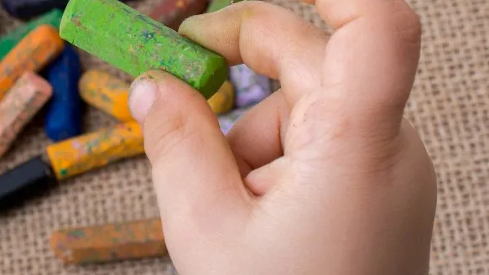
the green crayon seen at column 137, row 42 how wide
(Unit: centimetres) Answer in JSON.
Answer:
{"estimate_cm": 1.3}
Any idea how wide the orange crayon seen at column 110, row 242 is in centimetres? Answer in JSON.
Answer:
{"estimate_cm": 1.0}
How far does the camera sit from the green crayon seen at column 137, row 42 in centimetres? Answer in JSON.
Answer:
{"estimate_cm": 26.8}
real length of the green crayon seen at column 137, row 42 in centimetres? Answer in JSON.
Answer:
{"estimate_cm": 3.8}
What's the 3D distance the green crayon seen at column 137, row 42 to the orange crayon seen at column 110, row 242 in centimetres? Answer in JSON.
Answer:
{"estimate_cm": 8.7}
